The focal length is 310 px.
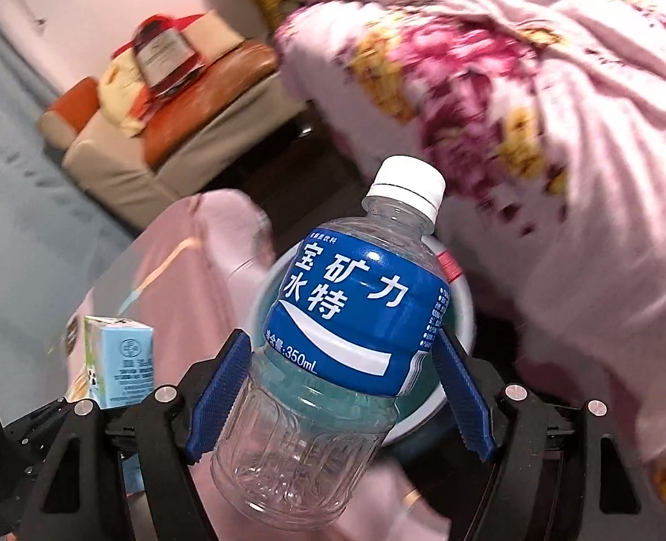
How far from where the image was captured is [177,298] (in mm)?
325

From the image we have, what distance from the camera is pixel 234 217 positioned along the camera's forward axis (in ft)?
1.77

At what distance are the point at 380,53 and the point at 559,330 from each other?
325 millimetres

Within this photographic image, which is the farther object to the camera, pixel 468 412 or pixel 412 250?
pixel 412 250

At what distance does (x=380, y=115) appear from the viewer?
1.123 ft

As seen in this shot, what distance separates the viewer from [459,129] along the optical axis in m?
0.22

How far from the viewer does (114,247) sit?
0.96 meters

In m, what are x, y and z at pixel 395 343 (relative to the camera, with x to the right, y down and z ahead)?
(0.019, 0.022, 0.091)

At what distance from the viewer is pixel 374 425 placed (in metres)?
0.10

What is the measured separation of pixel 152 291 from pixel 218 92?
0.90 metres

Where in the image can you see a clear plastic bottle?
(337, 347)

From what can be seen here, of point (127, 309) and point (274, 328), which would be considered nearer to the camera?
point (274, 328)

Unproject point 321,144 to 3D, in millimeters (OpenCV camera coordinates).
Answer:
(-49, -522, 1202)

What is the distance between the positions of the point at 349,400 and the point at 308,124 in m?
1.33

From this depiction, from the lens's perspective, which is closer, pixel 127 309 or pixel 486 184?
pixel 486 184

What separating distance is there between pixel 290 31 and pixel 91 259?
3.034 feet

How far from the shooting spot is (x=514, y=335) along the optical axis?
46.2 centimetres

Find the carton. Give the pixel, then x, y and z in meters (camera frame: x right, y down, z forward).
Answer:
(122, 362), at (-0.125, 0.056, 0.146)

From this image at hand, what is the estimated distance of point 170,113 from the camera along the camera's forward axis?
99.5 centimetres
